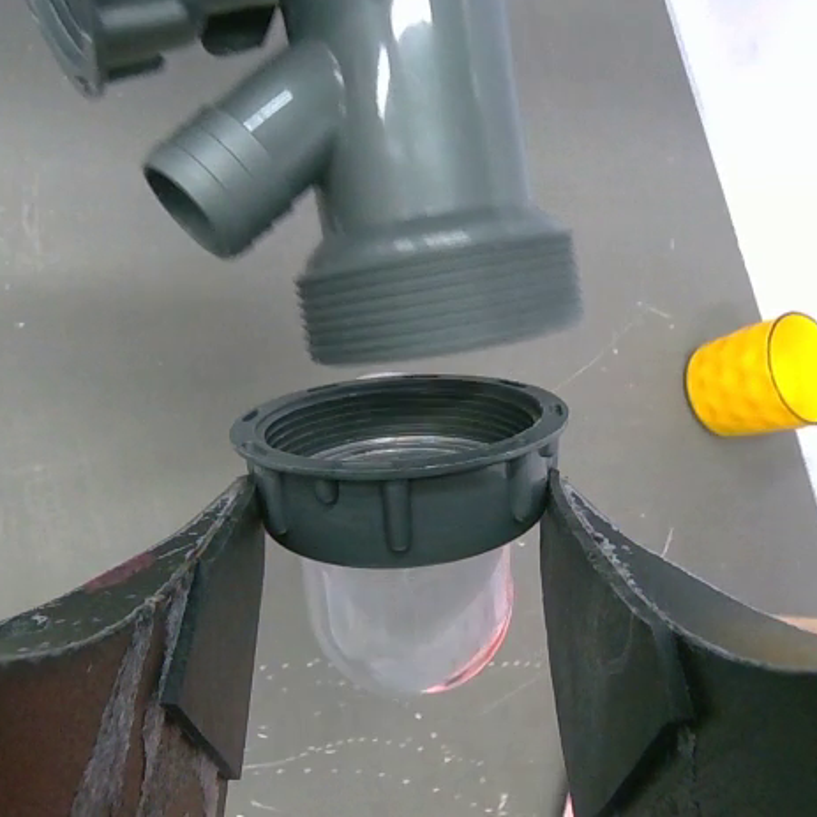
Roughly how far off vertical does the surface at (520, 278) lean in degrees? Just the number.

75

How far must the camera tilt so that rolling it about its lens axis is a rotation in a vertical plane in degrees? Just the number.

62

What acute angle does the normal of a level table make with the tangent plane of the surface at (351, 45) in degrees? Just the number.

38

